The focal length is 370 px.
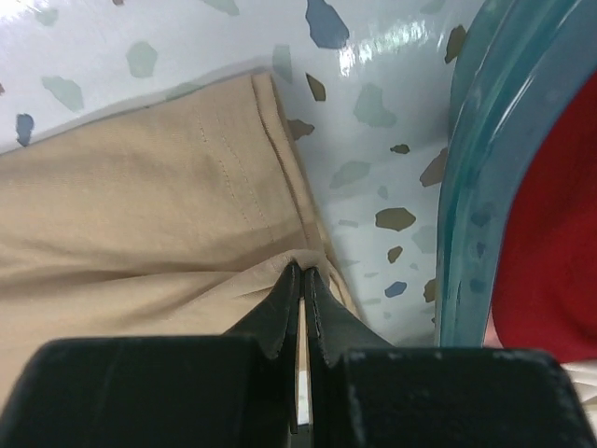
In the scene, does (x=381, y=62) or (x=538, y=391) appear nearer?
(x=538, y=391)

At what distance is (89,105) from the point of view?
0.147 metres

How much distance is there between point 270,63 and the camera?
13.9 cm

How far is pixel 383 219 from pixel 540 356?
0.160 m

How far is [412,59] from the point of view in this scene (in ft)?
0.458

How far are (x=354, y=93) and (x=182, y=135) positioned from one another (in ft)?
0.245

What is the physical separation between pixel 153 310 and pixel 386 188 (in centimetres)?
15.6

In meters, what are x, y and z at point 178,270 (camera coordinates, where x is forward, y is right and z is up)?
(0.211, -0.073, -0.023)

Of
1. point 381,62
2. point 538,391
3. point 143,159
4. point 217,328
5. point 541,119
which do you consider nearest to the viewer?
point 538,391

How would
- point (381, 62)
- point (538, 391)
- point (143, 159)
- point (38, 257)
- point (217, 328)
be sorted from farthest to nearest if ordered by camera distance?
point (217, 328) > point (38, 257) > point (143, 159) > point (381, 62) > point (538, 391)

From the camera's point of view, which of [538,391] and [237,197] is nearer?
[538,391]

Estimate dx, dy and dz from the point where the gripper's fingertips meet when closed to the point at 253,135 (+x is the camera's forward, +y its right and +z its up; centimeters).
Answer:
(0.7, -2.1, 5.8)

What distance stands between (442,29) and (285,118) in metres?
0.067

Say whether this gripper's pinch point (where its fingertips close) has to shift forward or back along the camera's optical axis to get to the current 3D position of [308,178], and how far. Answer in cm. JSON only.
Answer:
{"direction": "forward", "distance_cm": 2.4}

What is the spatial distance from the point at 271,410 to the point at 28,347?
0.266m

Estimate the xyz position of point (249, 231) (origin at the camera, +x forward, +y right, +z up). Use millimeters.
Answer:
(191, -29, -1)

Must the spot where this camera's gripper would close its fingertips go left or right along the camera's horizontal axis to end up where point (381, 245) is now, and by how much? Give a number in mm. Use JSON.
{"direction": "right", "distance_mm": 43}

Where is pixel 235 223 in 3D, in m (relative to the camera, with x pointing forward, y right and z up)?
(0.189, -0.036, 0.003)

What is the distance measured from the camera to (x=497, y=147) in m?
0.070

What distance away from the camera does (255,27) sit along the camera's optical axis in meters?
0.131

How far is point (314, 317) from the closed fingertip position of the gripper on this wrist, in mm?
59

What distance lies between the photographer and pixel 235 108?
14.8cm

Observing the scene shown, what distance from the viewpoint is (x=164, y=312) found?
0.224 m

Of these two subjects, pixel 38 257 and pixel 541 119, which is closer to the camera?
pixel 541 119

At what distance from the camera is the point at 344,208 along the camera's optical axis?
186 millimetres

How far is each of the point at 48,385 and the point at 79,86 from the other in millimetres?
146

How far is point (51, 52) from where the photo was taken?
0.133 metres
